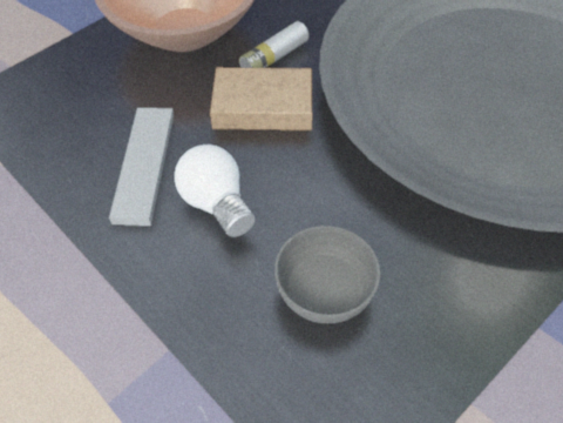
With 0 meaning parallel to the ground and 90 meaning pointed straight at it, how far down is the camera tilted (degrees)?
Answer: 54°
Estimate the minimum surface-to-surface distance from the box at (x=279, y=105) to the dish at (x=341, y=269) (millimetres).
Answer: 84 millimeters
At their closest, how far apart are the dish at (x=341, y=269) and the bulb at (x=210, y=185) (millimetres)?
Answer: 23 millimeters
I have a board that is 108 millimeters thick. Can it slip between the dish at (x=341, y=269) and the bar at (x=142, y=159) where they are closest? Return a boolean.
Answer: false
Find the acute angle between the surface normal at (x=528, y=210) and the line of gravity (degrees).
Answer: 24°
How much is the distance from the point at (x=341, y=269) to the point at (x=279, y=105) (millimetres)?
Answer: 111 millimeters
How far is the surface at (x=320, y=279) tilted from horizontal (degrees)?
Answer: 0°
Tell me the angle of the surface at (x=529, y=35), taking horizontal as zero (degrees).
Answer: 0°
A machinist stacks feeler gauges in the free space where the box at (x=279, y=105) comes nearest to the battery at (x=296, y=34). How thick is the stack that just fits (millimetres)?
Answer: 5 millimeters
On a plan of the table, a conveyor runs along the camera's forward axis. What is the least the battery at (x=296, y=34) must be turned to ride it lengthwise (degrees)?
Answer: 47°
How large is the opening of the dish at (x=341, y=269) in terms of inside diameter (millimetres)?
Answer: 48 millimeters
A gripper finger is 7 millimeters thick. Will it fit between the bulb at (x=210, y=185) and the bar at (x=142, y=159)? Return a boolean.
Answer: true
